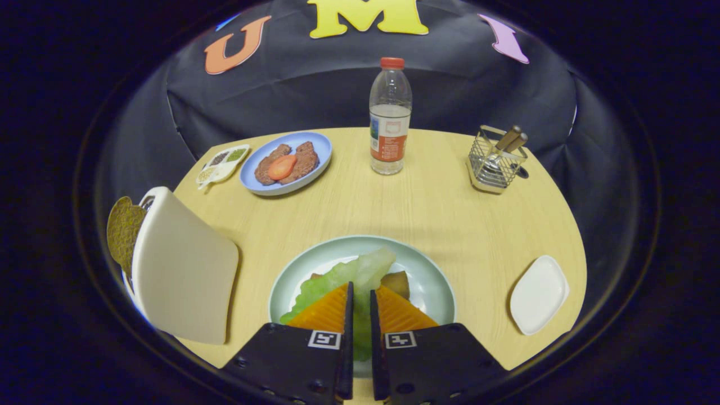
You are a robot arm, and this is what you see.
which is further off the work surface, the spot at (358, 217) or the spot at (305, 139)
spot at (305, 139)
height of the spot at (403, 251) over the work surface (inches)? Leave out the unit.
1.0
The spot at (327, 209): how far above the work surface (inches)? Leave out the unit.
0.0
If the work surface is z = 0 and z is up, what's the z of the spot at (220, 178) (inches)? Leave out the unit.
0.9
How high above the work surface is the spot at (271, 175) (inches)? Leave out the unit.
1.0
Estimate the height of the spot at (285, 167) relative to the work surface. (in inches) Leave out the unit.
1.2
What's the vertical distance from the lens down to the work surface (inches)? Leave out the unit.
8.8
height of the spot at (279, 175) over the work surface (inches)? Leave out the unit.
1.0
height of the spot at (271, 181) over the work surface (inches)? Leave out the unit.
0.7
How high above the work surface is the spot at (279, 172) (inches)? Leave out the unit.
1.1
